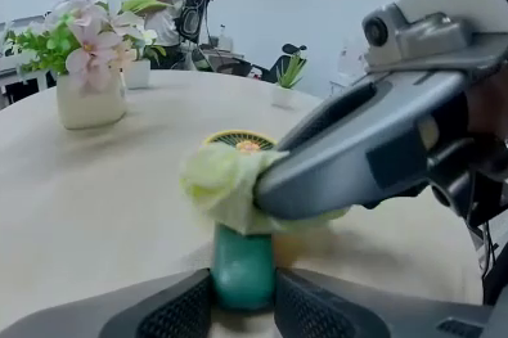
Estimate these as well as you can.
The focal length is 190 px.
[request] Give your best guess for how wide the green handle at 244,260 is. Report lengths in centimetres. A rough figure will do. Spell it out.
[reply] three centimetres
